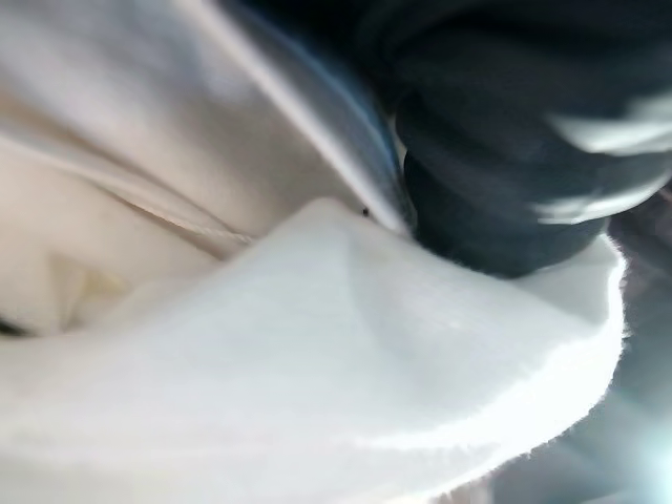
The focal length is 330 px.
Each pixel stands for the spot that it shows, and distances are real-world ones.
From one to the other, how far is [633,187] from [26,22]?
145mm

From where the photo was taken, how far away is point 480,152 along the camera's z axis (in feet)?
0.23

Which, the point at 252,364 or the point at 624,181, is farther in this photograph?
the point at 252,364

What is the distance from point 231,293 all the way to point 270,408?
1.35 inches

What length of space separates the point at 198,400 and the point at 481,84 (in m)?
0.10

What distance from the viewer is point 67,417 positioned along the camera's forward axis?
0.09m

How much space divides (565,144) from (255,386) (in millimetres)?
93

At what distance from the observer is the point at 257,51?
0.08 meters

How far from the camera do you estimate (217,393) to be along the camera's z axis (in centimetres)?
9.3

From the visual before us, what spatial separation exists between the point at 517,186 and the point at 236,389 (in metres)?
0.09

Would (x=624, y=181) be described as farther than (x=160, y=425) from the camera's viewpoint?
No

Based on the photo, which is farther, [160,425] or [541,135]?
[160,425]

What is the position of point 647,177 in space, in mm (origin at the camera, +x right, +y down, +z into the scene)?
(64, -20, 69)

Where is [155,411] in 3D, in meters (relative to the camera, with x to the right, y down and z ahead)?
(-0.053, 0.039, 0.093)

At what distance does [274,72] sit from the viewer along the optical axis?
0.08m

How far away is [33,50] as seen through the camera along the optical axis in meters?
0.08

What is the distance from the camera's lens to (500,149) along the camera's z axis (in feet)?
0.23

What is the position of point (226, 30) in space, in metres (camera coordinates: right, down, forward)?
(-0.026, -0.054, 0.074)

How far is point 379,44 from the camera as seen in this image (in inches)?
2.80

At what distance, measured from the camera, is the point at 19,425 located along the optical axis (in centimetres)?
9.2
